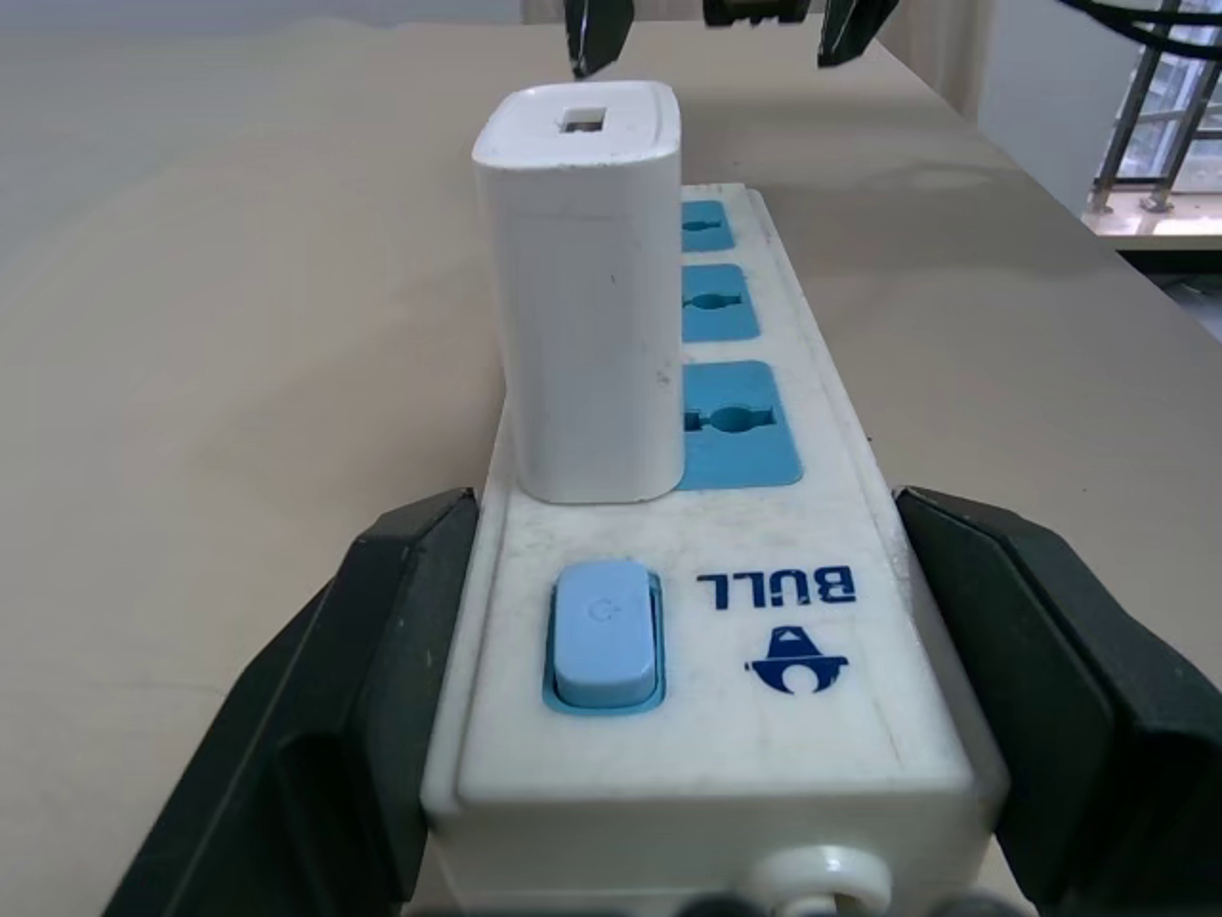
- If a gripper meant to grasp the rightmost of the power strip or the switch in the image slipped onto the other one, which did it end up grasping?
- the switch
- Which half of a mirrored copy of this photo contains the power strip, right or left?
- left
